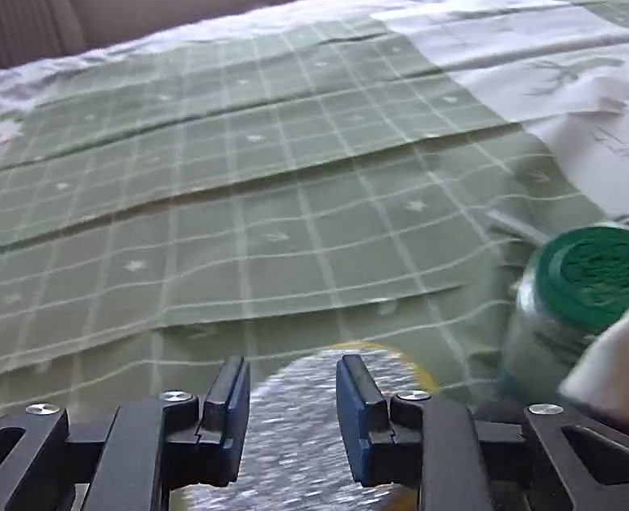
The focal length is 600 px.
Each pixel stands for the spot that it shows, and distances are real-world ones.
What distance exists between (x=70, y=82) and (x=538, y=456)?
1006mm

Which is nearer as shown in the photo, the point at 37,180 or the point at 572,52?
the point at 37,180

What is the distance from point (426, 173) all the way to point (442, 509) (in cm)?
41.2

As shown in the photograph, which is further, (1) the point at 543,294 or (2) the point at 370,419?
(1) the point at 543,294

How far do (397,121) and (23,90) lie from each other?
2.411ft

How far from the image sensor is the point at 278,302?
0.357 meters

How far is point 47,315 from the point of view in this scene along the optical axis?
383mm

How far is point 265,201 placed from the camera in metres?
0.470

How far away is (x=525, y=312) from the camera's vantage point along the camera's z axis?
23.2 centimetres

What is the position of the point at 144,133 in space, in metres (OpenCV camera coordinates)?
(-0.190, -0.135, 0.649)

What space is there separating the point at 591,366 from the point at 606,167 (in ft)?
1.067

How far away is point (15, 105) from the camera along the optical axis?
2.889 ft

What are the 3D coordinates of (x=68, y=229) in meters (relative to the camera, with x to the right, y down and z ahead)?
(-0.209, -0.021, 0.486)

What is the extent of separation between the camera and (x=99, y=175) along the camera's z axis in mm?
575

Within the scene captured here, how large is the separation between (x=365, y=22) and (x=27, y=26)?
4.582ft

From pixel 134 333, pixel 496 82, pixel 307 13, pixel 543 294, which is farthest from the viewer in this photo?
pixel 307 13

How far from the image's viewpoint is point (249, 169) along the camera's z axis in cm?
52.7

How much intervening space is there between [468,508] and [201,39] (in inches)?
41.90

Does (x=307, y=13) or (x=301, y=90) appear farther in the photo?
(x=307, y=13)

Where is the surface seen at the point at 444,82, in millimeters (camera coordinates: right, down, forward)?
(143, -187, 633)

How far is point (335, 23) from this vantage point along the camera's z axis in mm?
941

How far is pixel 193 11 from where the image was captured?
1.956 m

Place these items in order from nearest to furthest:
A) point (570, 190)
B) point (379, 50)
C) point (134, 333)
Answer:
1. point (134, 333)
2. point (570, 190)
3. point (379, 50)
